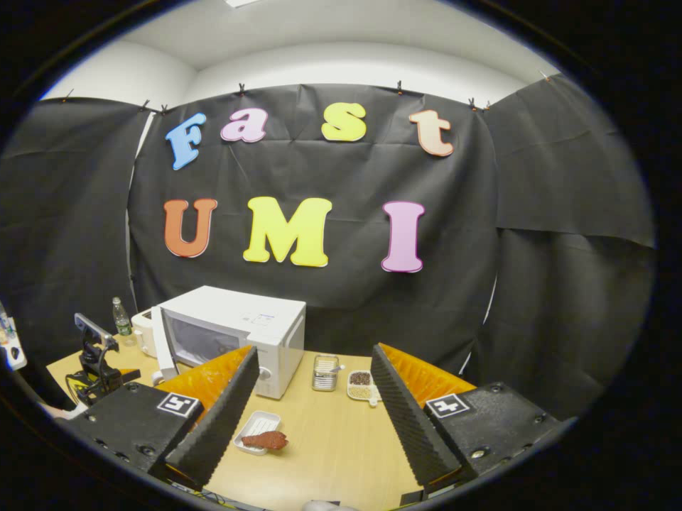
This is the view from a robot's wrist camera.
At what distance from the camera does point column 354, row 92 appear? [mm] 827 mm, roughly.
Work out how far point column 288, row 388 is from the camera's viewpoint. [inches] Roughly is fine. Roughly 22 in from the viewpoint.
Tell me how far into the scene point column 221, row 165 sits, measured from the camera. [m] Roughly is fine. Close to 0.88 m.
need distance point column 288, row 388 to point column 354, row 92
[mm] 1397 mm or so.
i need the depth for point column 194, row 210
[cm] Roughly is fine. Point column 194, row 210 sits about 91 cm away.
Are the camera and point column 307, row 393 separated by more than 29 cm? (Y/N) Y
